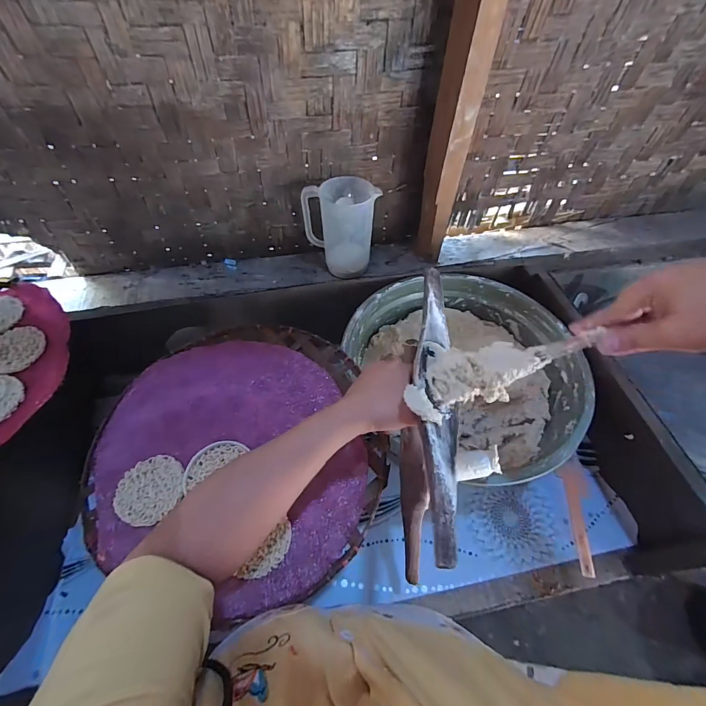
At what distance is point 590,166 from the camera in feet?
2.849

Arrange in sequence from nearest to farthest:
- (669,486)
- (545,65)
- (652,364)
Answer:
(669,486)
(545,65)
(652,364)

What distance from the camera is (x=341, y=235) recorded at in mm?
779

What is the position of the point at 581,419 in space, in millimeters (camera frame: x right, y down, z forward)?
(359, 104, 569)

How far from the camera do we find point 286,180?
2.396ft

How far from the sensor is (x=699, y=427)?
0.672m

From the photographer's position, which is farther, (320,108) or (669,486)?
(320,108)

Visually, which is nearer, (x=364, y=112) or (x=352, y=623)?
(x=352, y=623)

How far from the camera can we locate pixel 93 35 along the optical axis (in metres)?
0.495

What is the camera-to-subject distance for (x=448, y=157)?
2.132ft

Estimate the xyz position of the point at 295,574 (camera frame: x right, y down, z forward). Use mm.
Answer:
(-64, 245, 402)

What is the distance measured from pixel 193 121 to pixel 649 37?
2.705 feet

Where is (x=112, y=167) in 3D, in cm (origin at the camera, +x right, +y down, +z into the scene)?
(-42.7, -33.0, 64.5)

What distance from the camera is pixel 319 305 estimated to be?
71.0 cm

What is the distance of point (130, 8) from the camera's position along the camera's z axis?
18.91 inches

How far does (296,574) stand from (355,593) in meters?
0.217

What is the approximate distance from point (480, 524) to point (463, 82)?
2.347ft

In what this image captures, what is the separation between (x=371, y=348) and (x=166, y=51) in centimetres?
56.5

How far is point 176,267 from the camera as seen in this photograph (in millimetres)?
862

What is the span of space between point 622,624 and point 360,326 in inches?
51.27

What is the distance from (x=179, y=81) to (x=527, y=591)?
3.138 ft

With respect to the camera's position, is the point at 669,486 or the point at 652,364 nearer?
the point at 669,486

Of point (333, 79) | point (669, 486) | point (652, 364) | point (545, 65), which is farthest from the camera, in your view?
point (652, 364)
